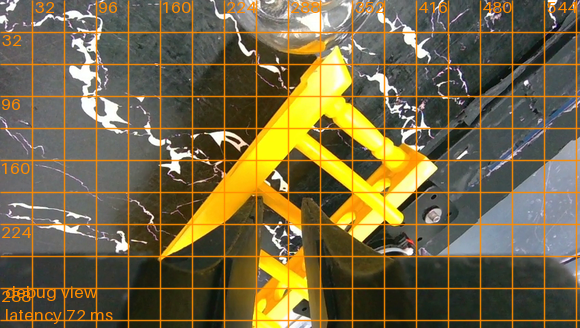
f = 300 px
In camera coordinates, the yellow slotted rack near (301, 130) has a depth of thirteen centimetres.
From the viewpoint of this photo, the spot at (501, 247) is thirty-nine centimetres away.
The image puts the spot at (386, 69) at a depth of twenty-one centimetres.
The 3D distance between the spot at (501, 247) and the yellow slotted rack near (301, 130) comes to forty centimetres.
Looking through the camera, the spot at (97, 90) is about sixteen centimetres away.
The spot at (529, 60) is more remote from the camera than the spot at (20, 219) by five centimetres.
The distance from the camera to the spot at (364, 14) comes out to eighteen centimetres.
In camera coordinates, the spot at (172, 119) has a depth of eighteen centimetres.
